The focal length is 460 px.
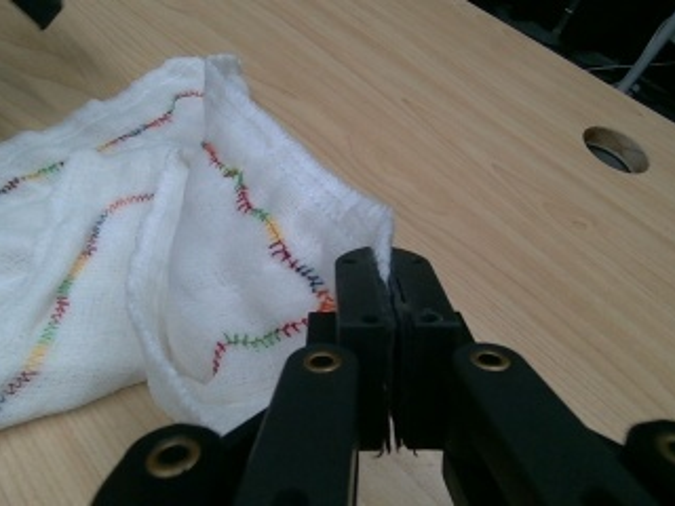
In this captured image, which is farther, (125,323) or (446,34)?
(446,34)

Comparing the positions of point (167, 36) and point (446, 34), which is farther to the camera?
point (446, 34)

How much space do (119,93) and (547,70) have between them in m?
0.327

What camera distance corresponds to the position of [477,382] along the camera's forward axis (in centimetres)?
6.4

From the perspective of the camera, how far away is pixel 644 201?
11.64 inches

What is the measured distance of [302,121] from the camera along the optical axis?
277 millimetres

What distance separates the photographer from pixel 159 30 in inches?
12.04

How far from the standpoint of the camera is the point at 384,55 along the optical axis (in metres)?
0.341

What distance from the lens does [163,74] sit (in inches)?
10.49

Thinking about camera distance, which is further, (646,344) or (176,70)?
(176,70)

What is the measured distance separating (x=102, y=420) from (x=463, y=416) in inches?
5.54

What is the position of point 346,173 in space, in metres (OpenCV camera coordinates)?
(0.005, -0.044, 0.257)

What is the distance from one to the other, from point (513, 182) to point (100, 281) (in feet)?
0.760

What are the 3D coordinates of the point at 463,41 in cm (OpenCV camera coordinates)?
(10.5, -17.7, 38.0)

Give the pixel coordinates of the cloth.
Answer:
(148, 277)

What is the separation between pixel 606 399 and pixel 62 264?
23.5cm

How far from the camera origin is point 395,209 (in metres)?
0.248

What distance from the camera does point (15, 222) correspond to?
0.189 m
